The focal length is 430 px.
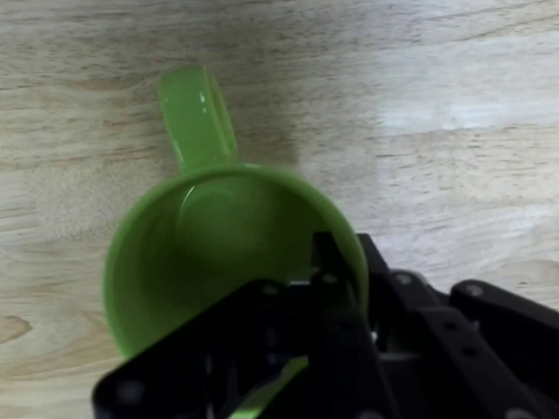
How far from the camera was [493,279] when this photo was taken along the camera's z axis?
280 millimetres

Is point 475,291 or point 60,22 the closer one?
point 475,291

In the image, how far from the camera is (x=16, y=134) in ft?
0.892

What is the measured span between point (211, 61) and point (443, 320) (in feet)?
0.696

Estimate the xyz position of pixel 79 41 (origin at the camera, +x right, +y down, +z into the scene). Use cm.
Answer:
(-12.3, -10.4, 26.0)

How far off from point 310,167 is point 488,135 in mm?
109

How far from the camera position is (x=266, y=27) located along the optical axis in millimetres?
254

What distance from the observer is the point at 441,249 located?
27.7 cm

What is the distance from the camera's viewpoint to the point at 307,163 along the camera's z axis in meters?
0.270

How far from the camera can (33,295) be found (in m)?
0.294

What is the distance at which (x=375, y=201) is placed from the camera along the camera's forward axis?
0.894 ft

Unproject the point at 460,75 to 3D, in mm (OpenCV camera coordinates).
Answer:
(107, -79, 256)

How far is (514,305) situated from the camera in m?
0.115

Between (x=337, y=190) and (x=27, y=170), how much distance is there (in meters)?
0.203

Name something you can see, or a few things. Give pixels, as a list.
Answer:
- cup (218, 227)

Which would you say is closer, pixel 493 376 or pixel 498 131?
pixel 493 376

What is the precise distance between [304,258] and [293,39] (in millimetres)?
134

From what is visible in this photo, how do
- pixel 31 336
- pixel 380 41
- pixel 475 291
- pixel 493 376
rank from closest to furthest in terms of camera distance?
pixel 493 376 → pixel 475 291 → pixel 380 41 → pixel 31 336
